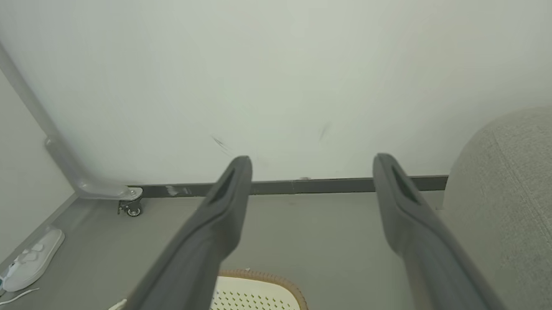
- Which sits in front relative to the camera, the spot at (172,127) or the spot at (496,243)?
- The spot at (496,243)
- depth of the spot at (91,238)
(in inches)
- 32.9 inches
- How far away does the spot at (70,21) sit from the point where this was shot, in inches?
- 25.0 inches
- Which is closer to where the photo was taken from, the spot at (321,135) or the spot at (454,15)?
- The spot at (454,15)
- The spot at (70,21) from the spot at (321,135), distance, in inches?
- 22.4 inches
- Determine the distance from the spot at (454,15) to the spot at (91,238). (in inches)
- 38.1 inches
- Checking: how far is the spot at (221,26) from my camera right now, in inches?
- 22.8 inches
